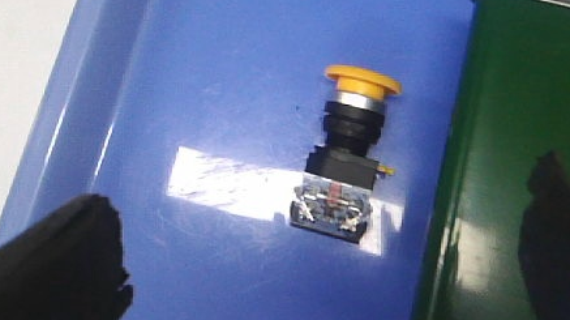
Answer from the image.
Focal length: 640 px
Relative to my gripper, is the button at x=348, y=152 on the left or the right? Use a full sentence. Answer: To center on the button at x=348, y=152, the arm must translate right.
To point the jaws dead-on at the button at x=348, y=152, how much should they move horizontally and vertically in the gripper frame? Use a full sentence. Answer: The in-plane displacement from the gripper axis to the button at x=348, y=152 amounts to 1.5 cm to the right and 5.7 cm down.
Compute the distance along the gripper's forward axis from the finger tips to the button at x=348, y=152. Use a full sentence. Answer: The forward offset of the button at x=348, y=152 from the gripper's fingertips along the gripper's pointing direction is 16.4 cm.
